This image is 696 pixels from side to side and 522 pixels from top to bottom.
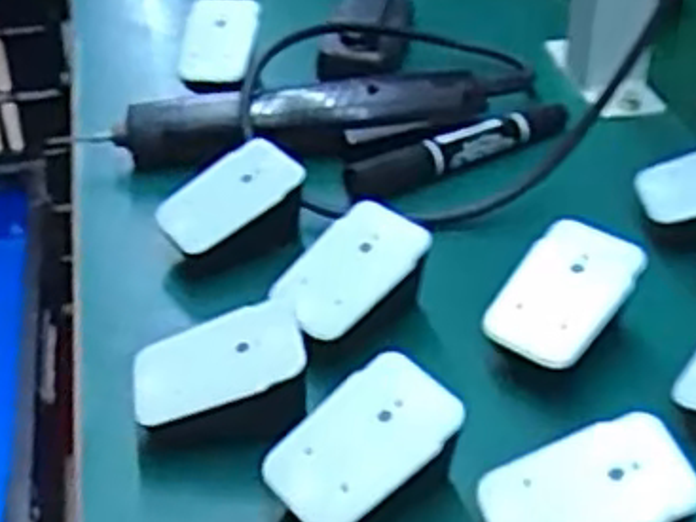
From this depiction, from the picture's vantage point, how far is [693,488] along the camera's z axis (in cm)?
35.6

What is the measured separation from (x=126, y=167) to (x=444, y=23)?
25.5 cm

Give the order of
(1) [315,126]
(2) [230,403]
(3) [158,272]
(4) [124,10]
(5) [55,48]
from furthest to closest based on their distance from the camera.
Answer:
(5) [55,48], (4) [124,10], (1) [315,126], (3) [158,272], (2) [230,403]

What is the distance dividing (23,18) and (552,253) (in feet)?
1.935

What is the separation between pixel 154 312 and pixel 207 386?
3.71 inches

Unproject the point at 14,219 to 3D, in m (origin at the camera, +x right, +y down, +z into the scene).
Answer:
(-0.308, -0.038, 0.973)

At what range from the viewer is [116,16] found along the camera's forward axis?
785 millimetres

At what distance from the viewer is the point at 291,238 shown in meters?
0.512

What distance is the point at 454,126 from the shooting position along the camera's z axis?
0.569 m

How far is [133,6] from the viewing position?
80.0cm

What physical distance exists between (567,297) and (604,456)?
3.58 inches

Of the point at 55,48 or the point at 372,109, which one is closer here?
the point at 372,109

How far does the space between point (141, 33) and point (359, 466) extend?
46.9 cm

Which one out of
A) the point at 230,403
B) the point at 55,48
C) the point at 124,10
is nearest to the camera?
the point at 230,403

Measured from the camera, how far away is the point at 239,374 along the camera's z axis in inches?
16.14

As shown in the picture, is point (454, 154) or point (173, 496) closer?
point (173, 496)

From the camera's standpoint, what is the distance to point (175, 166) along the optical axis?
57.6 centimetres

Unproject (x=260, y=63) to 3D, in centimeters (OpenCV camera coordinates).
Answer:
(-5.1, -11.5, 61.5)

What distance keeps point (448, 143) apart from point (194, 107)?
0.452ft

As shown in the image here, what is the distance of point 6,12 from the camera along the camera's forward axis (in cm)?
87.7

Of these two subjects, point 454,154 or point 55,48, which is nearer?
point 454,154

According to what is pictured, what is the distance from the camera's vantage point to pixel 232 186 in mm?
516

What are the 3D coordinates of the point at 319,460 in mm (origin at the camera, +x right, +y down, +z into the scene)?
(-10, 70, 382)
